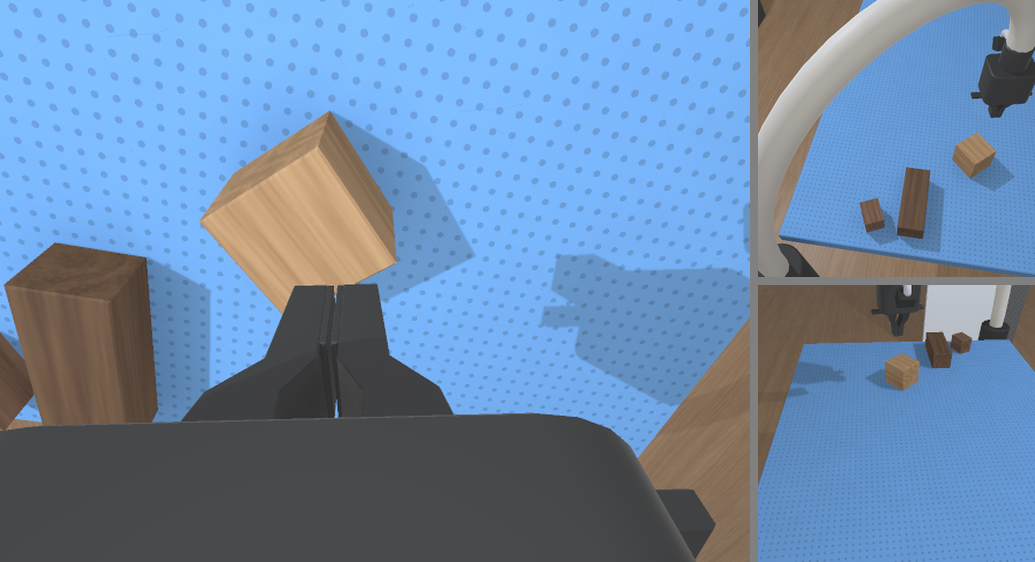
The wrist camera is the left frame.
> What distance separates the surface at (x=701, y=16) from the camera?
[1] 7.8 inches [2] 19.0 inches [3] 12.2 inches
1
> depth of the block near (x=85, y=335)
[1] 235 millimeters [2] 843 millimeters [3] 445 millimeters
1
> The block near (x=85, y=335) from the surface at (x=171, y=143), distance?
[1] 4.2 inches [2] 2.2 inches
1
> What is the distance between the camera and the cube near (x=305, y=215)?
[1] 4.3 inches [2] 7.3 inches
2
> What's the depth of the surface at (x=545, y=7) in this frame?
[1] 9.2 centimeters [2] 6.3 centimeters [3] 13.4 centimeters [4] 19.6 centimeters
4
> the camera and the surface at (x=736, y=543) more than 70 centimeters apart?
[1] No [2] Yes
2
